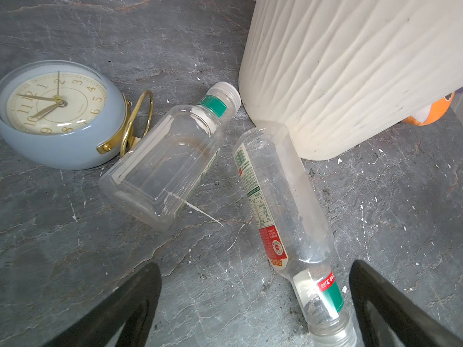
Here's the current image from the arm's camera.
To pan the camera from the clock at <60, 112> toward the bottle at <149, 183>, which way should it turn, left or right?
Right
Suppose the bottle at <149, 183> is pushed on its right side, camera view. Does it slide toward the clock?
Yes
